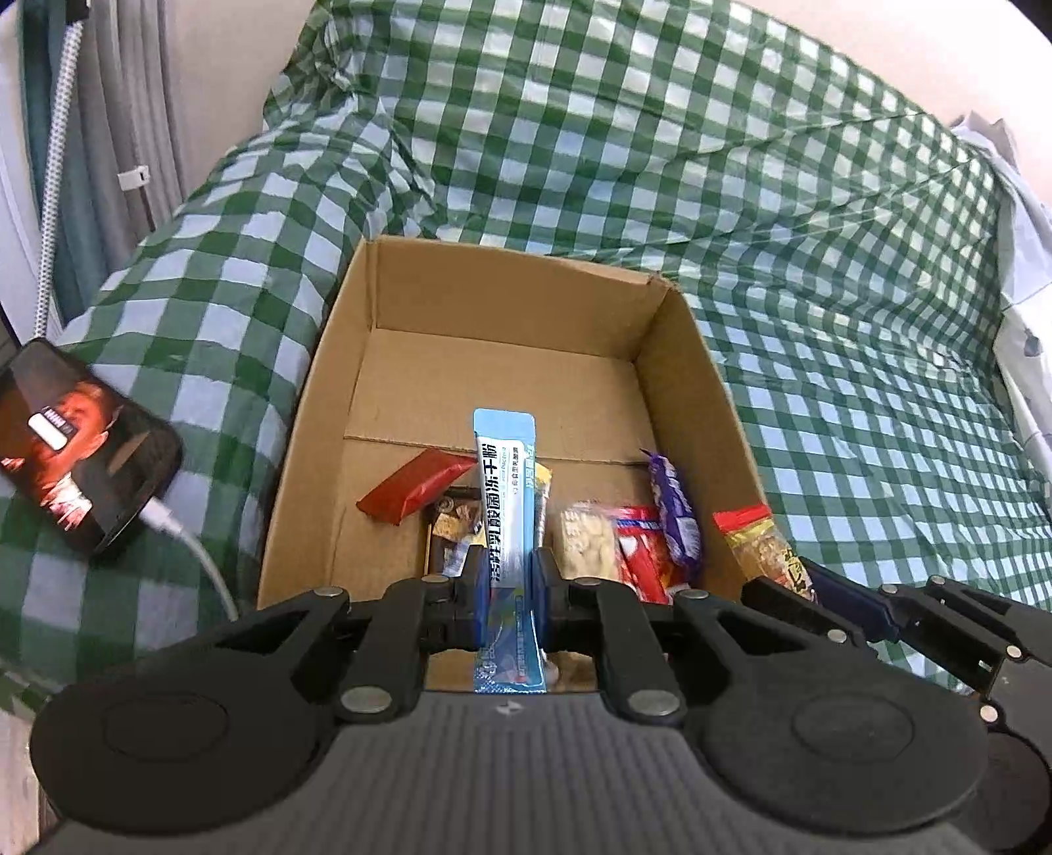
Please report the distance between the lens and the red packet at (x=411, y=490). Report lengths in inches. 12.7 inches
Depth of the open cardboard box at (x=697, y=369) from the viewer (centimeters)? 36.8 centimeters
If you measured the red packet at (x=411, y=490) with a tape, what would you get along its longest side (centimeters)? 7.8 centimeters
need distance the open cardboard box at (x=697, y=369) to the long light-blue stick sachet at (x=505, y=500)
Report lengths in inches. 10.5 inches
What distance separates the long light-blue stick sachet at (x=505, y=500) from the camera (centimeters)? 16.2 centimeters
